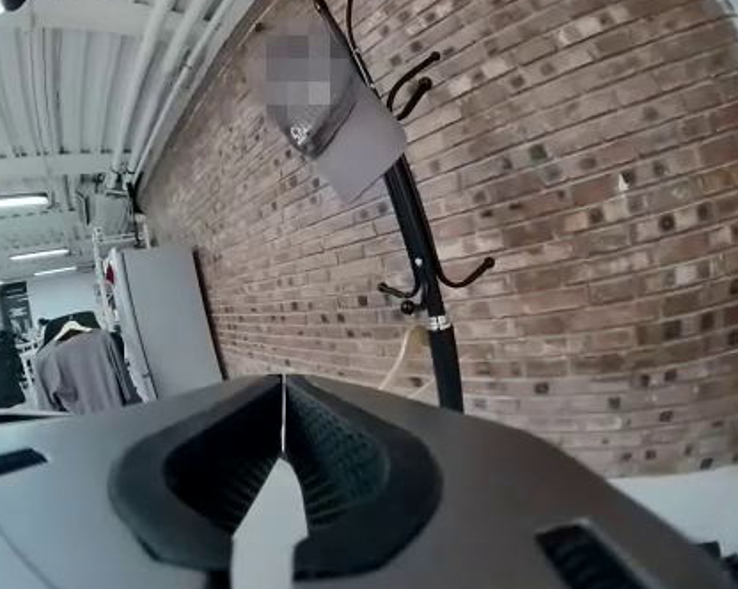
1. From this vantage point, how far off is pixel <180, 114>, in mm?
1481 millimeters.
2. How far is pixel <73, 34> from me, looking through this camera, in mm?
480 millimeters.
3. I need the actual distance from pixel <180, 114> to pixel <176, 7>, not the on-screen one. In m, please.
0.881 meters.
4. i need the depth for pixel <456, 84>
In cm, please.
63.7 centimeters.
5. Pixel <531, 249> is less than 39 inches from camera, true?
Yes.
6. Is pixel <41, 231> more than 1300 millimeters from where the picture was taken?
Yes.
